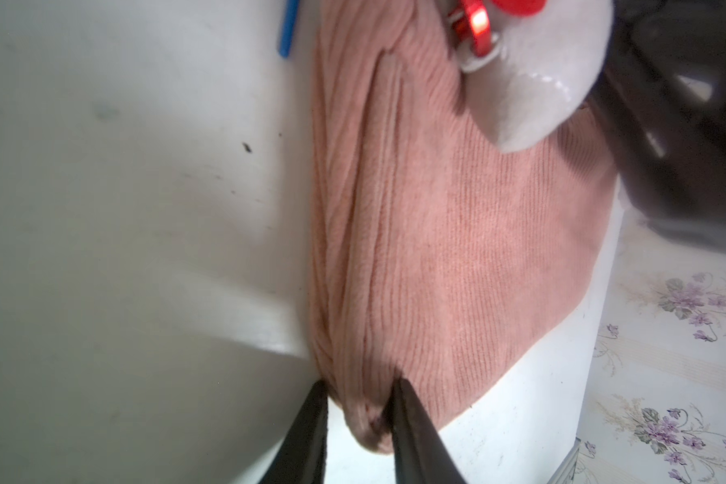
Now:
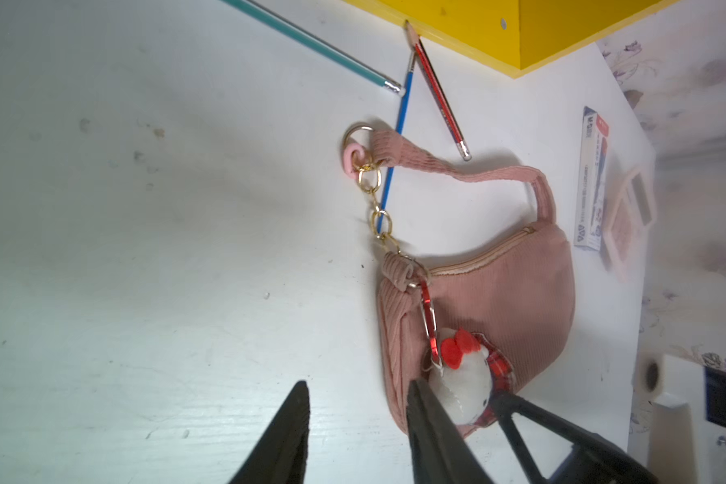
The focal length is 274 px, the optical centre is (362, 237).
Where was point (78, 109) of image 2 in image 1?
out of view
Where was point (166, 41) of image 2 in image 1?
out of view
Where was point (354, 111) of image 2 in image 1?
out of view
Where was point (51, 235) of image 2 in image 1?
out of view
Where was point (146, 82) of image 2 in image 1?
out of view
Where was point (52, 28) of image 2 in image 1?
out of view
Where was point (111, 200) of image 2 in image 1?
out of view
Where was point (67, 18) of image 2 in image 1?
out of view
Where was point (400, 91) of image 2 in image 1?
out of view
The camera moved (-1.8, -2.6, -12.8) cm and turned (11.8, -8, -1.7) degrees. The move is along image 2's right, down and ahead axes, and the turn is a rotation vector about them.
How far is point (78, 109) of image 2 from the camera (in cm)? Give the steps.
Match in image 1: out of view, so can't triangulate
Depth by eye ≈ 12.2 cm
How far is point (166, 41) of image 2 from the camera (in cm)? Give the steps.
Match in image 1: out of view, so can't triangulate
Depth by eye ≈ 13.8 cm
